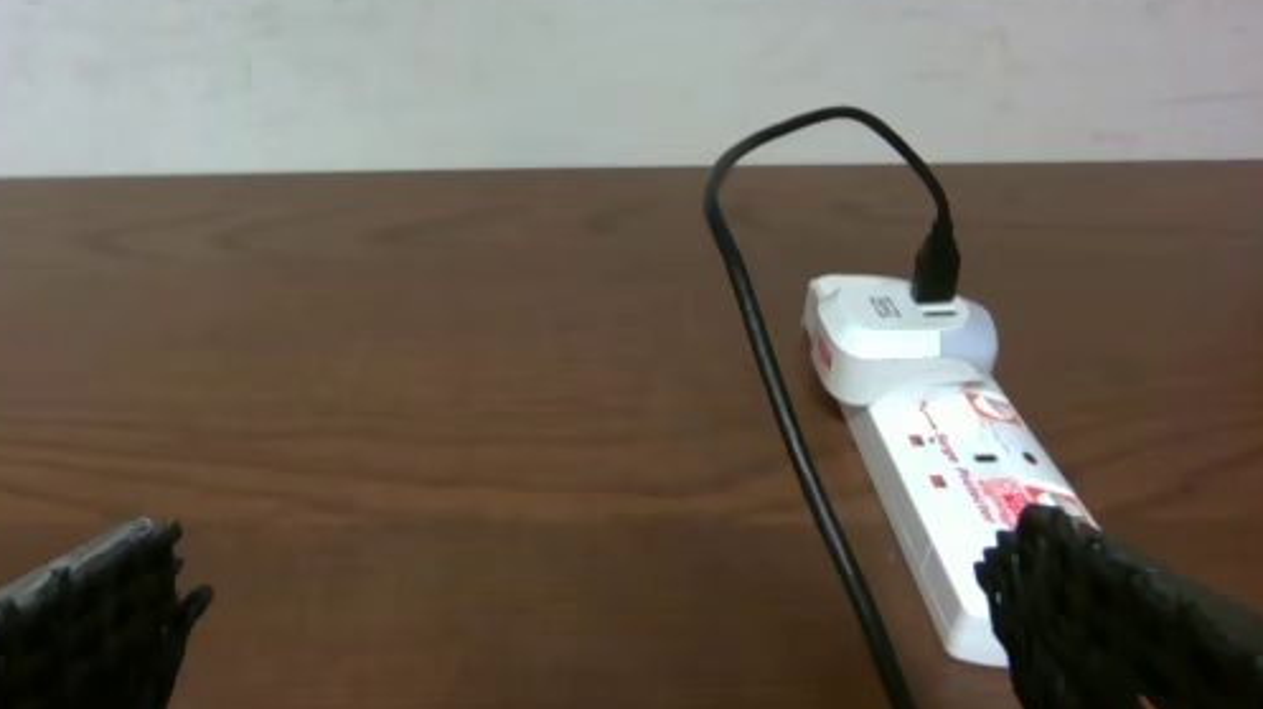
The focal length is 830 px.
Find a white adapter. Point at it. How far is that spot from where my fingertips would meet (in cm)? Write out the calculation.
Where the fingertips would meet: pixel (567, 598), depth ≈ 9.5 cm
White adapter: pixel (959, 463), depth ≈ 30.5 cm
Forward = object depth - fingertip depth = 30.5 - 9.5 = 21.0 cm
Right of the fingertips ≈ 14.5 cm
Down from the fingertips ≈ 2.8 cm
Straight-line distance = sqrt(forward^2 + right^2 + down^2) = sqrt(21.0^2 + 14.5^2 + 2.8^2) = 25.7 cm
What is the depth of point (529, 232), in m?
0.529
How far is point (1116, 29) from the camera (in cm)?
55.6
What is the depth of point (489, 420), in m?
0.374
